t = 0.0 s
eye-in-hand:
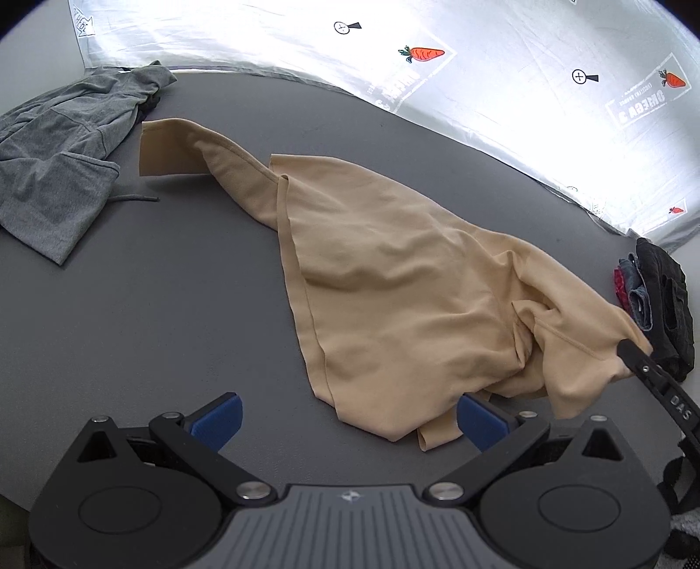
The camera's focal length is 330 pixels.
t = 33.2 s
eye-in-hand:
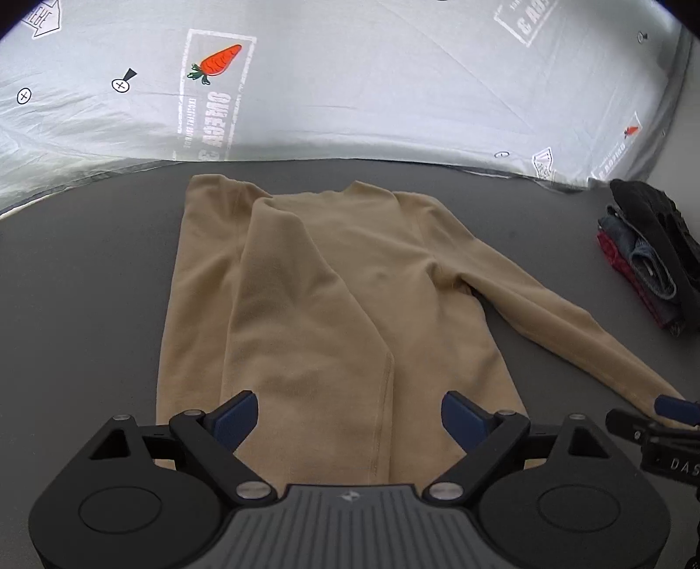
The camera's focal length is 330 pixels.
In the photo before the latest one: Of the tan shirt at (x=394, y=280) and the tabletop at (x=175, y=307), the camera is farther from the tan shirt.
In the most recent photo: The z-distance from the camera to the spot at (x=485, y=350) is 25 centimetres.
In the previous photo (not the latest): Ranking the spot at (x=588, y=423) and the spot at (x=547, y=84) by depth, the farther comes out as the spot at (x=547, y=84).
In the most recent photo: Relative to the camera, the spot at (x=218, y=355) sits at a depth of 22 centimetres.
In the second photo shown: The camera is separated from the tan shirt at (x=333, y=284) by 27 centimetres.
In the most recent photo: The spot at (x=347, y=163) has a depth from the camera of 46 centimetres.
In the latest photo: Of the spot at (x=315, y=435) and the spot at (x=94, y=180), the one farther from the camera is the spot at (x=94, y=180).
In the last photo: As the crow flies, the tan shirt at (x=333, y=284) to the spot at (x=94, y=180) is 45 centimetres.
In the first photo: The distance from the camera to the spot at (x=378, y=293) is 37 centimetres.
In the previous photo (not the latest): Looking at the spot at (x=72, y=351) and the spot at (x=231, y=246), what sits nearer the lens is the spot at (x=72, y=351).
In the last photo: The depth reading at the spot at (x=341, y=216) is 35 centimetres.
